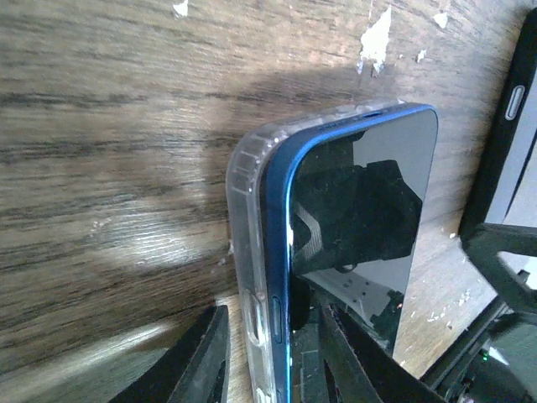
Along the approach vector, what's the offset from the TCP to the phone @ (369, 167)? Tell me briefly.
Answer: Approximately 0.6 inches.
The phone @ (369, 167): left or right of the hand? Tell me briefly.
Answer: Should be right.
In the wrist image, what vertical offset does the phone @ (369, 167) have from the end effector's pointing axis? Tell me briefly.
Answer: Just 1.7 inches up.
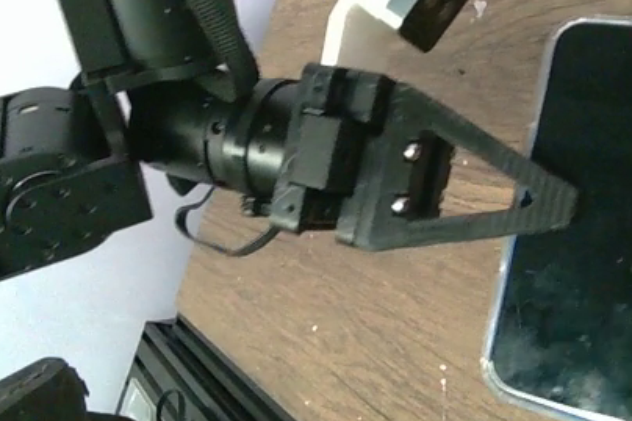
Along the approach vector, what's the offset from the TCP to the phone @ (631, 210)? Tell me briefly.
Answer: Approximately 4.9 inches.
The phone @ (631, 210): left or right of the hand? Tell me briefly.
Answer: Should be right.
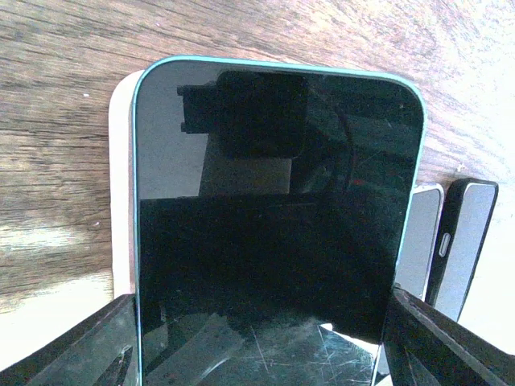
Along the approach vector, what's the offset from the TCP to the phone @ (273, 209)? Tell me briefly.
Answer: Approximately 0.2 inches.
